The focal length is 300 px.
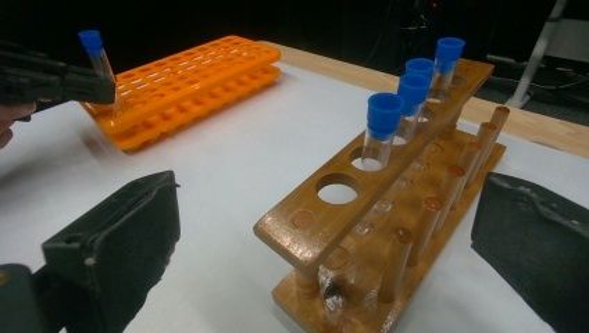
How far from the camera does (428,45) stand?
1811 mm

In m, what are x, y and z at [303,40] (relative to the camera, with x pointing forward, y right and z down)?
(1.562, 0.050, -0.649)

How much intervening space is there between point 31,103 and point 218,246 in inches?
8.40

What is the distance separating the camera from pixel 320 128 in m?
0.35

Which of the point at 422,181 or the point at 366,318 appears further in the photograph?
the point at 422,181

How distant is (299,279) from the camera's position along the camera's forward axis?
0.560 feet

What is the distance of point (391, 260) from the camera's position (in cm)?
15.4

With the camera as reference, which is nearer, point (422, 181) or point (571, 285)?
point (571, 285)

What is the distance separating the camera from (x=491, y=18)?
4.345ft

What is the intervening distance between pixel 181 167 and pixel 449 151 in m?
0.26

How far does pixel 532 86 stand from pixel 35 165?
1929 mm

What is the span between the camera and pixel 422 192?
0.796 feet

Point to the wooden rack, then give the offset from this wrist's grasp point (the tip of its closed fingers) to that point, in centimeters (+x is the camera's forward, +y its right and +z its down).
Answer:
(389, 172), offset (5.0, 4.3, -0.3)

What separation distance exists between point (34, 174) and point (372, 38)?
4.747 ft

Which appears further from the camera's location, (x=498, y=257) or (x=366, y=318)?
(x=366, y=318)

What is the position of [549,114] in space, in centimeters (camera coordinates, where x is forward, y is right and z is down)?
(138.2, 117.9, -23.8)

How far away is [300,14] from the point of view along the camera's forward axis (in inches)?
58.55

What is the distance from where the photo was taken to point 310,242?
0.437 feet
